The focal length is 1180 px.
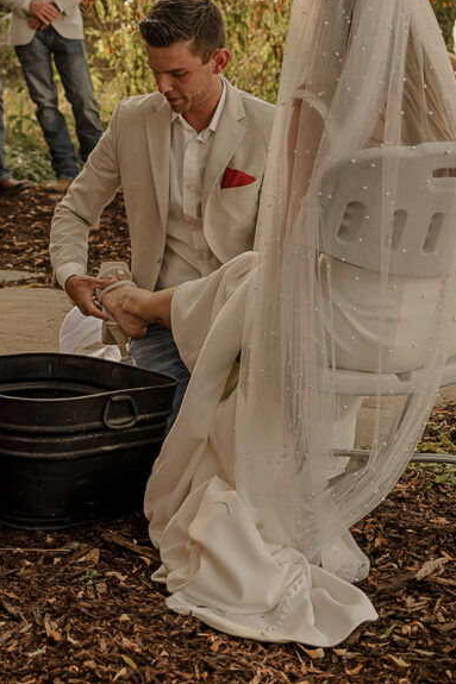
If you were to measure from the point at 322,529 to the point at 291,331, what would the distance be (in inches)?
18.8

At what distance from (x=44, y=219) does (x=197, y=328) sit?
4.74 meters

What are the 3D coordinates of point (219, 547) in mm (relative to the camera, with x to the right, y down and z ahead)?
(-19, 466, 2698)

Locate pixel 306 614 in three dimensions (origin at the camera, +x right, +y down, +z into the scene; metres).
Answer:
(0.17, 0.59, 2.59)

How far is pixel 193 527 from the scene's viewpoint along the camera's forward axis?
2.77 metres

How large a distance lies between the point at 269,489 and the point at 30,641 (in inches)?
24.8

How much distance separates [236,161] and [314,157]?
1.08 meters

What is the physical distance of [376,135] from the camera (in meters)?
2.62

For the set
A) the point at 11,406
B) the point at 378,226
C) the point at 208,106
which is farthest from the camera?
the point at 208,106

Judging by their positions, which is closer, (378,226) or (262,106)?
(378,226)

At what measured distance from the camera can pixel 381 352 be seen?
2651 mm

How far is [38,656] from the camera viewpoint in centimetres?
251

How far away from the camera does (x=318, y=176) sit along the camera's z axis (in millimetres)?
2511

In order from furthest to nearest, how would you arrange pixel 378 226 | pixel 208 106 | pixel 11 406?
1. pixel 208 106
2. pixel 11 406
3. pixel 378 226

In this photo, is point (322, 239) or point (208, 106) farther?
point (208, 106)

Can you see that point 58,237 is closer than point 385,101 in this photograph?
No

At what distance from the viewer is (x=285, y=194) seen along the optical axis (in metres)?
2.59

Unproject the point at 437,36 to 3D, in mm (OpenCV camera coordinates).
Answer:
(480, -700, 2663)

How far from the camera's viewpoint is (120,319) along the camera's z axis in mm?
3301

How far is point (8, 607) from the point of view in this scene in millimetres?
2712

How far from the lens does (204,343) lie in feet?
9.57

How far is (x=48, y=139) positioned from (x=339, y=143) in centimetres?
584

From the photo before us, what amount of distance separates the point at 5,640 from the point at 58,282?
132 cm
